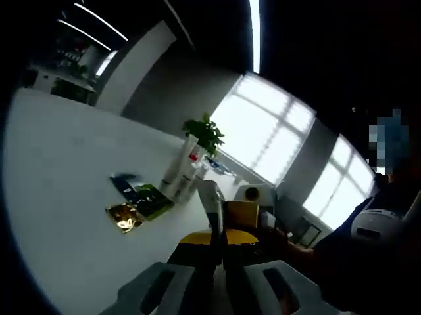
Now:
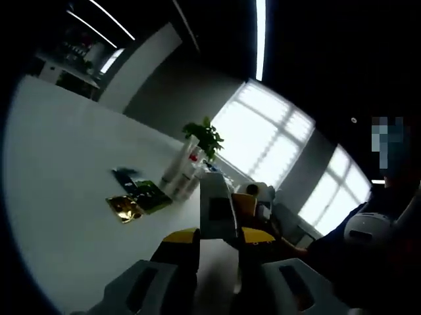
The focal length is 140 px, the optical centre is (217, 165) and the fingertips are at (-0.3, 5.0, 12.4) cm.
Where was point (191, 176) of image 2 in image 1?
[191, 177]
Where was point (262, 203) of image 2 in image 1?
[264, 208]
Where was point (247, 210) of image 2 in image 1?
[247, 221]
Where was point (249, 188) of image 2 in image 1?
[248, 192]
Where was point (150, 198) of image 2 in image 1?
[150, 203]
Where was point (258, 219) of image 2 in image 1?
[261, 229]
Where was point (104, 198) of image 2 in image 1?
[104, 208]
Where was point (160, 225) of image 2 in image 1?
[164, 230]
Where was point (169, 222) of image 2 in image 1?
[172, 226]
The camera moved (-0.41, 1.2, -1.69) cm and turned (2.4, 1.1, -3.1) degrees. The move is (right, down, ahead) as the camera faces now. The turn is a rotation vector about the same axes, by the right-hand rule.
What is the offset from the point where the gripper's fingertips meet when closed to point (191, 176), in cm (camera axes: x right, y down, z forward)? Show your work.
Match in image 1: (191, 177)
Lens distortion: small
Without the rotation = (191, 177) rotated by (-2.4, -1.1, 3.1) degrees = (187, 181)
Disparity in y = 181 - 176 = 5 px, too small to triangulate
Depth by eye ~ 38.0 cm
Right of the camera ~ -7.2 cm
Down from the camera ~ 3.1 cm
Offset = (right, down, depth) - fingertips = (-7.2, 3.1, 38.0) - (-0.3, 5.0, 12.4) = (-6.9, -1.9, 25.6) cm
Between the fingers? no
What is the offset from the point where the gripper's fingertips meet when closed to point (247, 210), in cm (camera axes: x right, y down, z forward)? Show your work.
Match in image 1: (247, 221)
Lens distortion: too large to triangulate
Depth by eye ~ 16.2 cm
Right of the camera ~ 3.7 cm
Down from the camera ~ 5.5 cm
Offset = (right, down, depth) - fingertips = (3.7, 5.5, 16.2) - (-0.3, 5.0, 12.4) = (4.0, 0.5, 3.8) cm
Between the fingers? no
